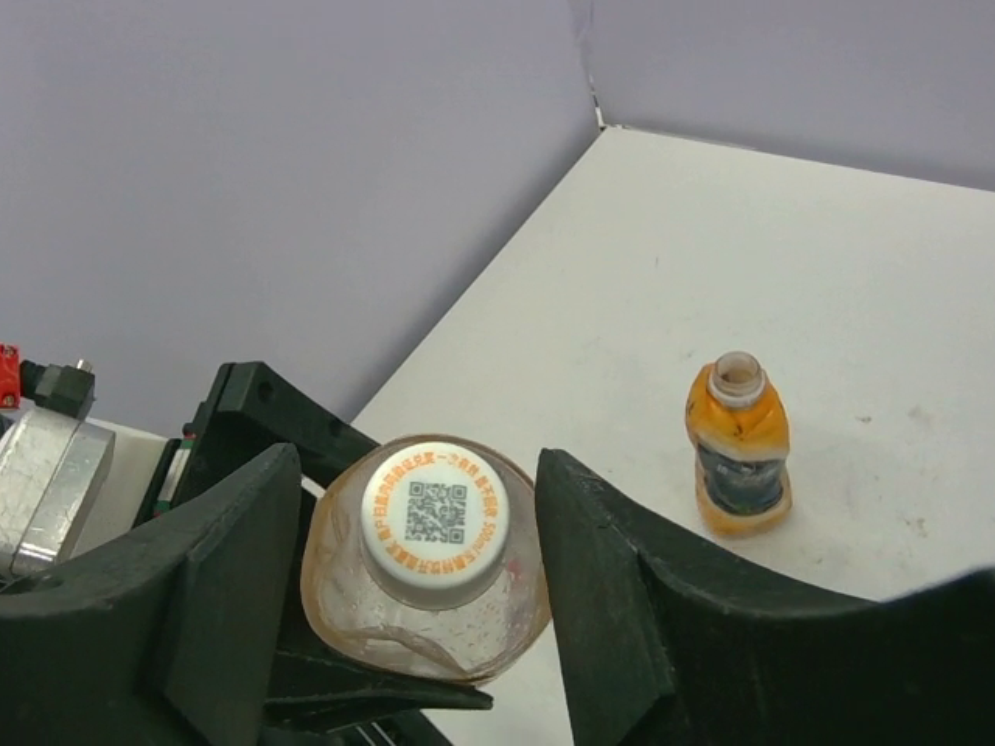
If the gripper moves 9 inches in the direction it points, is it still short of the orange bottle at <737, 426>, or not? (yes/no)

No.

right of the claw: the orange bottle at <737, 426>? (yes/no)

Yes.

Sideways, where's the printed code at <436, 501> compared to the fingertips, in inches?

right by 0.2

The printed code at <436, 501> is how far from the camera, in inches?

5.2

